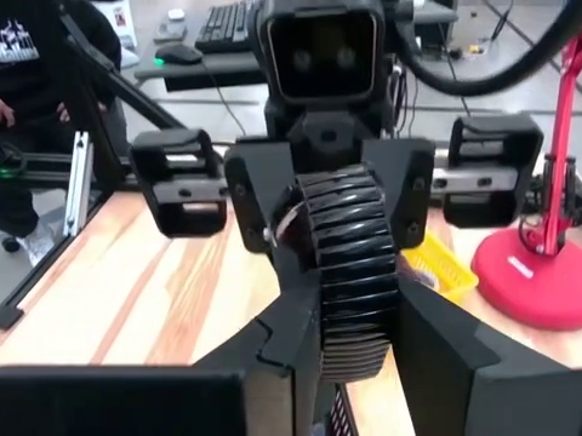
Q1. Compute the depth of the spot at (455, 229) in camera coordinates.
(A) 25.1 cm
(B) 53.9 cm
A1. B

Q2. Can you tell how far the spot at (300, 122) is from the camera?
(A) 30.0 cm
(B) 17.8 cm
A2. B

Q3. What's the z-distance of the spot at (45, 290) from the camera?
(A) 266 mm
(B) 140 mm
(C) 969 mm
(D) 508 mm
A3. D

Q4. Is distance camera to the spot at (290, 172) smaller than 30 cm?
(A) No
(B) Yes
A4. B

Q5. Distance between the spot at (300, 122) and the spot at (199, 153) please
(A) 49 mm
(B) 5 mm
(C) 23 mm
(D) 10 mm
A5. A

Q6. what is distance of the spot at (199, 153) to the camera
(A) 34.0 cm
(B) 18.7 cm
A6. B

